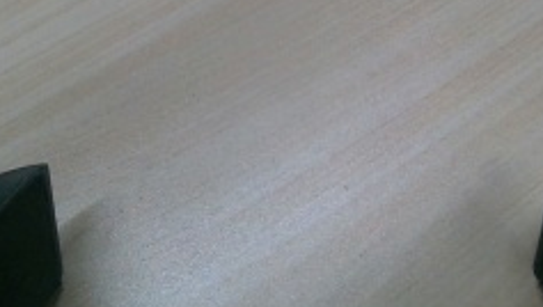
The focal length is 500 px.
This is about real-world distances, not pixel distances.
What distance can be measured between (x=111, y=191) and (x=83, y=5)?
0.05m

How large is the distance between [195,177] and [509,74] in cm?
8.1

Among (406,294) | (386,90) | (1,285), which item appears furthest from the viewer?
(386,90)

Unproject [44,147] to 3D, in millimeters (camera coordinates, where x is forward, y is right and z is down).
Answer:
(111, -52, -1)

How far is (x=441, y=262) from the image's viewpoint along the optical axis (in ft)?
0.34

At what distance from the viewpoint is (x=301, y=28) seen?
129mm

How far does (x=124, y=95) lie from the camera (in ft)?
0.39

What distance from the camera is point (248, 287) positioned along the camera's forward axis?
100 mm

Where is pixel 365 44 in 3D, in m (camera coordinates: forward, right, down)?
(0.127, 0.024, -0.028)

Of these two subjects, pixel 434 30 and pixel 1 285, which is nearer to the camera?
pixel 1 285

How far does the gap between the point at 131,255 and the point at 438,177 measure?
0.07 m

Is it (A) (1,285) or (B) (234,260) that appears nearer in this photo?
(A) (1,285)

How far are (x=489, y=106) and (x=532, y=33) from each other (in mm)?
27

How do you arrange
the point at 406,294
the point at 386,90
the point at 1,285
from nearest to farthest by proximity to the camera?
the point at 1,285, the point at 406,294, the point at 386,90

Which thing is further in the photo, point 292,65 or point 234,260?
point 292,65

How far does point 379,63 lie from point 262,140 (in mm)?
36

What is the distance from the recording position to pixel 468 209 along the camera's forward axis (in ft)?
0.36

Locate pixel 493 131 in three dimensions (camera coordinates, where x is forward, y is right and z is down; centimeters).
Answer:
(11.8, 5.1, -0.5)

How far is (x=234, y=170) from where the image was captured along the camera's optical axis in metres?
0.11

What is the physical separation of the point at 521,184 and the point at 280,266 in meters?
0.06

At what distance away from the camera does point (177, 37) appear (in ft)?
0.41

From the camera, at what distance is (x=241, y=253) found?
10.3 cm

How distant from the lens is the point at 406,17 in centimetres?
13.2
